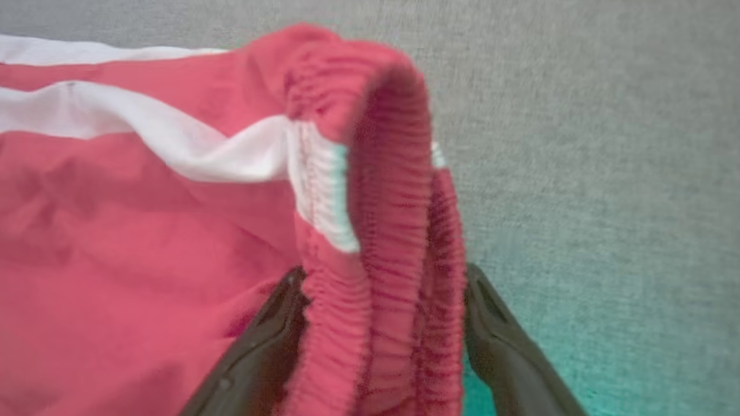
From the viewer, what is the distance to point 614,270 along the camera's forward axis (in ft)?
0.31

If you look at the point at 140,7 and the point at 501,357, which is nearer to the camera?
the point at 501,357

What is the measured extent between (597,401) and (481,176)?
6.8cm

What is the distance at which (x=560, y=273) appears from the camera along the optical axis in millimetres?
96

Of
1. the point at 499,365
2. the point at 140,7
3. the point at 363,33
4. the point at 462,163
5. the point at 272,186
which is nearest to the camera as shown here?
the point at 499,365

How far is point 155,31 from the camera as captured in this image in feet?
0.58

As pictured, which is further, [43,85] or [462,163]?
[43,85]

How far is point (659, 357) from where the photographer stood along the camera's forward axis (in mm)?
84

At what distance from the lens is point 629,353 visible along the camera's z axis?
0.09m

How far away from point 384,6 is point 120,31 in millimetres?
132

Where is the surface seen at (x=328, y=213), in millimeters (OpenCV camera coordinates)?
(-8, 1, 70)

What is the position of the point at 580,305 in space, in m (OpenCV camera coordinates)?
(0.056, 0.026, 0.092)

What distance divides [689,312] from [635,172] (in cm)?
4.2

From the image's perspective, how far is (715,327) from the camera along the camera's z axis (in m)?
0.08

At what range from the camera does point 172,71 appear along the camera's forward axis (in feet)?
0.45

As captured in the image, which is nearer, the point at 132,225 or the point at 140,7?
the point at 132,225

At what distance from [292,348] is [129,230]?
0.07m

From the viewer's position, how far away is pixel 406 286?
0.267 feet

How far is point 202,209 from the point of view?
0.11 meters

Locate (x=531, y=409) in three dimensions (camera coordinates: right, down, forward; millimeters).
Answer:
(29, 37, 61)

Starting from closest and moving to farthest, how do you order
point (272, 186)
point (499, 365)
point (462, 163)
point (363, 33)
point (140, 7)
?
point (499, 365)
point (272, 186)
point (462, 163)
point (363, 33)
point (140, 7)

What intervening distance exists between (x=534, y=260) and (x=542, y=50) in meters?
0.08

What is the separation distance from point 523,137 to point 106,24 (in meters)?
0.21
